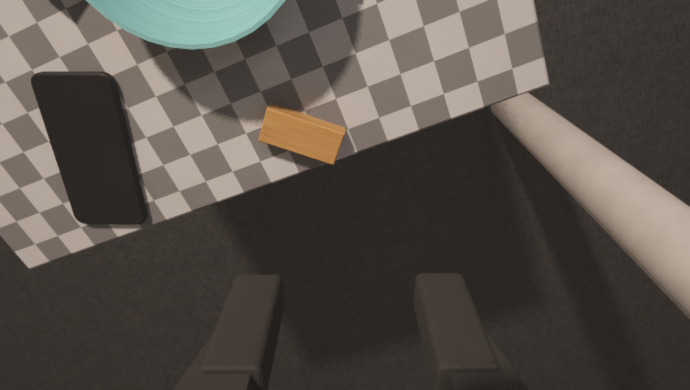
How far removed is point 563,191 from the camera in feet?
4.045

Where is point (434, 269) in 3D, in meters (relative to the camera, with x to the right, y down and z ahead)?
(0.277, 0.232, 1.366)

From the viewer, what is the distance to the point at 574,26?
1.039 metres

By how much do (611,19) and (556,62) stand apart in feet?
0.476

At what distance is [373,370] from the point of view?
157.2 cm

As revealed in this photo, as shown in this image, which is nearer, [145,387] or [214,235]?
[214,235]

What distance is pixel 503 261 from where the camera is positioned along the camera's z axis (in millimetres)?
1345

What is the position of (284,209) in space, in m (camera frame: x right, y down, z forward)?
(-0.177, 0.042, 1.285)

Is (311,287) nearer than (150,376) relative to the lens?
Yes

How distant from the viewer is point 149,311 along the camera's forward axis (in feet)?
4.849

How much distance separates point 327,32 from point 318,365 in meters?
1.430

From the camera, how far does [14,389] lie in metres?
1.675

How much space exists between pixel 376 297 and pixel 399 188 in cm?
40.0

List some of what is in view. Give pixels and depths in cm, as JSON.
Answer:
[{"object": "block", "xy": [301, 133], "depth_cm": 36.5}, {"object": "phone", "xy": [91, 145], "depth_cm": 38.6}]

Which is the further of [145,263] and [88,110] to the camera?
[145,263]

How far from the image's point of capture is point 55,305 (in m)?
1.479

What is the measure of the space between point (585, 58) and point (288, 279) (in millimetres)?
1030

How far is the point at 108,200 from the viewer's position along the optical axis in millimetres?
411
